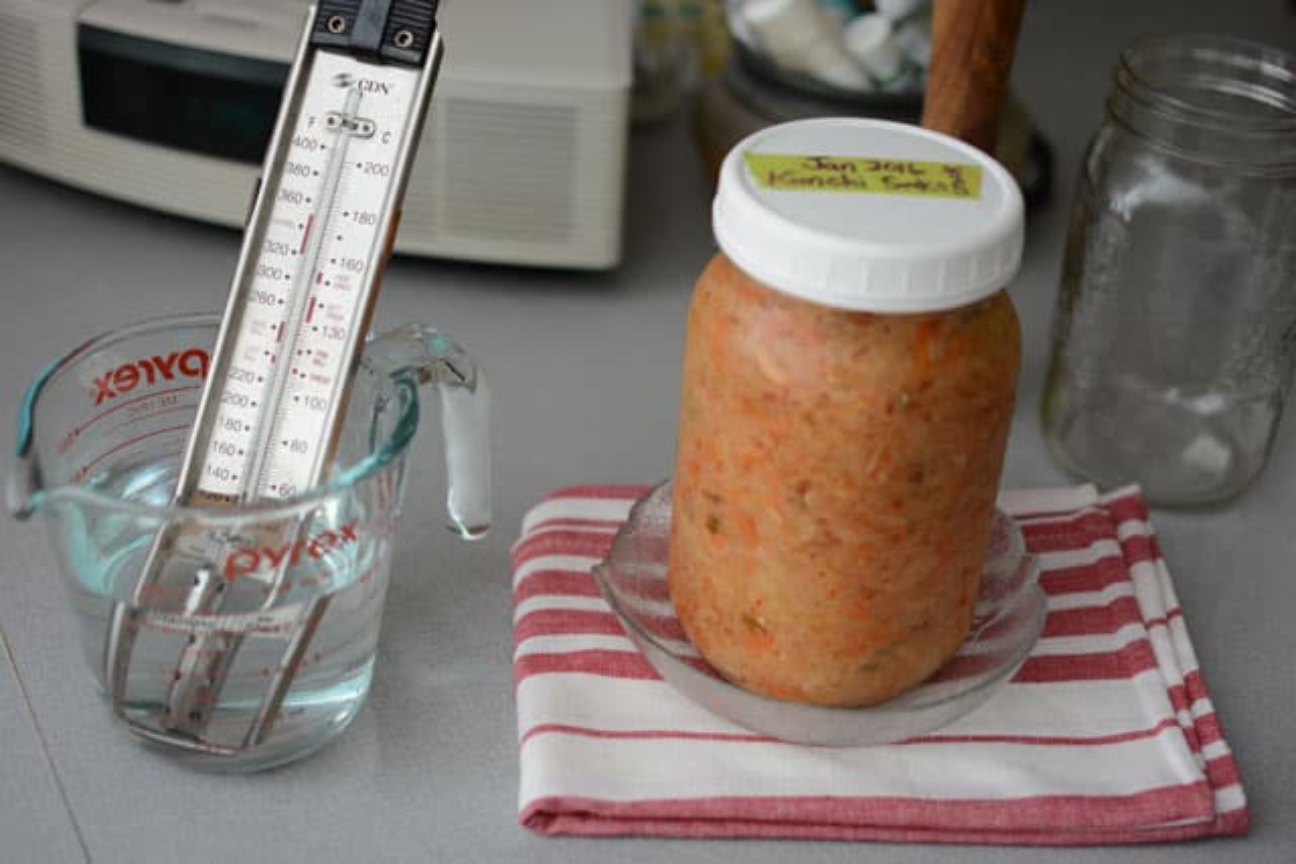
Looking at this photo, what's the depth of the jar of fermented vegetables at (843, 409), in millimeters? Roughly is fine. Format: JSON
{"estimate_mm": 708}

Along the viewing direction, how far away is the white plastic jar lid at (867, 215), in millimeters? Roughly is fine. Format: JSON
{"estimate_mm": 698}

What's the as-the-crow-flies distance from the white plastic jar lid at (867, 215) to the clear glass saucer at (808, 721), in millimeters? Roughly is fine. Format: JSON
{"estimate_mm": 161}

How far away from the viewer does the red and white striped towel at (944, 784) sit, in millimeters? Roughly is fine. Format: JSON
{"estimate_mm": 758}

Work out how far the clear glass saucer at (808, 721) is from the camera's viewpoint. Use millimeters. Roughly is fine. Format: JSON
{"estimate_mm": 758}

